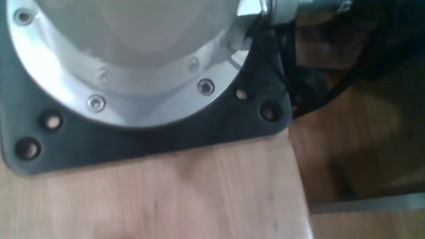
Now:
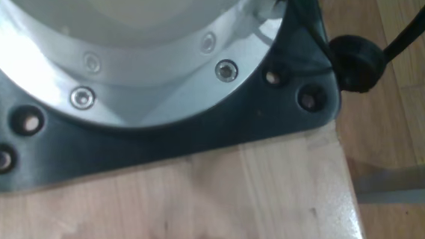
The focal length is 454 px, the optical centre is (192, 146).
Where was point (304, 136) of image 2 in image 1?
[264, 140]
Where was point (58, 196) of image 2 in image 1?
[72, 180]
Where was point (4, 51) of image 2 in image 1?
[38, 65]
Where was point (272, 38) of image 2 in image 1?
[240, 64]
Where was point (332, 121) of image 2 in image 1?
[285, 129]
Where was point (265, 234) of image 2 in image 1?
[233, 215]
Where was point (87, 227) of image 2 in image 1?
[94, 205]
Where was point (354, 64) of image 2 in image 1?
[303, 87]
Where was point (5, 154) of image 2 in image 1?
[32, 145]
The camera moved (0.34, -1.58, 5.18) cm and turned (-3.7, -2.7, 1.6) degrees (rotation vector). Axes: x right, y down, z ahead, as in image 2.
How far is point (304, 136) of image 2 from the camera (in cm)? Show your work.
Match in image 1: (264, 140)
Lens distortion: small
With the camera's turn undone = (264, 140) rotated by (3.7, 2.7, -1.6) degrees = (286, 108)
Shift in y = 108 - 136 = -28 px
Pixels from centre = 108 - 146 = -38 px
Depth = (focal length × move down - pixels from centre × move ahead) / shift = (454 × (-1.58) - (-38) × 5.18) / (-28) = (-717.32 - (-196.84)) / (-28) = -520.48 / (-28) = 18.6 cm
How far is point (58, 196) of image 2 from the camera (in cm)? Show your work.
Match in image 1: (72, 180)
Lens distortion: small
With the camera's turn undone = (72, 180) rotated by (3.7, 2.7, -1.6) degrees = (96, 153)
Shift in y = 153 - 196 = -43 px
Pixels from centre = 153 - 146 = 7 px
Depth = (focal length × move down - pixels from centre × move ahead) / shift = (454 × (-1.58) - 7 × 5.18) / (-43) = (-717.32 - 36.26) / (-43) = -753.58 / (-43) = 17.5 cm
